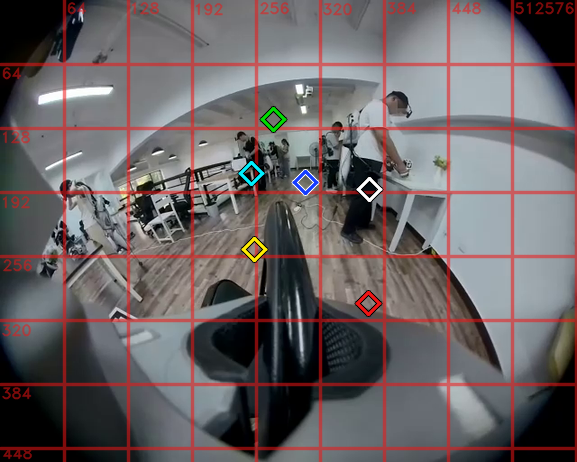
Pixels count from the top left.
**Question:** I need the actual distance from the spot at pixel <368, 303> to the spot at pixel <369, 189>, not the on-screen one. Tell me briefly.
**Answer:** Straight line: 1.14 m.

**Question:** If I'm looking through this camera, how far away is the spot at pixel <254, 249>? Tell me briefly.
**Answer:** The camera is 1.70 m from the spot at pixel <254, 249>.

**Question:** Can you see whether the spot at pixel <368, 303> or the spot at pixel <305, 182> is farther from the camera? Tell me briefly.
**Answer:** That would be the spot at pixel <305, 182>.

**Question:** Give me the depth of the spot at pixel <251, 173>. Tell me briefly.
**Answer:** The spot at pixel <251, 173> sits about 3.41 m away.

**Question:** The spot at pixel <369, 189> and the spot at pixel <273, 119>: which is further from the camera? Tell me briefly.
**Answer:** The spot at pixel <273, 119> lies farther out.

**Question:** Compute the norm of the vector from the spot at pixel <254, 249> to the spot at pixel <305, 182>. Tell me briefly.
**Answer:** It's about 3.64 m.

